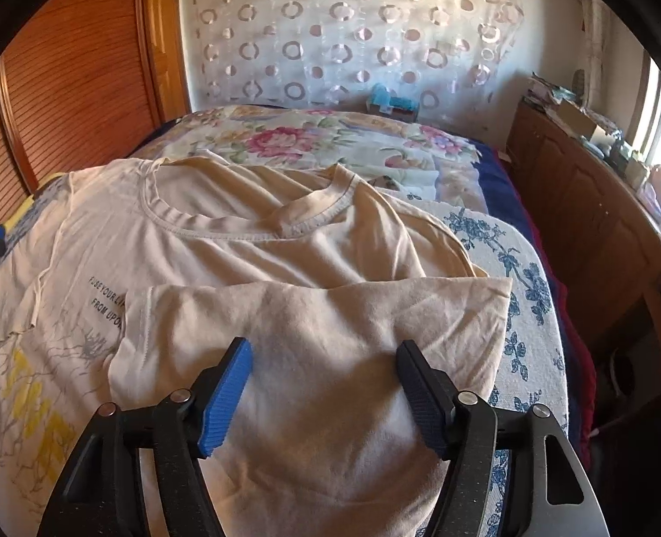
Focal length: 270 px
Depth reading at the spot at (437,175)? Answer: about 785 millimeters
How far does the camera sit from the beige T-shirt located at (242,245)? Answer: about 161 millimeters
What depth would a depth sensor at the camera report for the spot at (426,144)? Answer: about 934 millimeters
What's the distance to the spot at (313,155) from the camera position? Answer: about 828 millimeters
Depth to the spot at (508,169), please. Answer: about 1531 millimeters
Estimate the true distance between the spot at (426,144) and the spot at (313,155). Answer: about 458 millimeters
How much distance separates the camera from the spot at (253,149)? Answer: about 855 millimeters
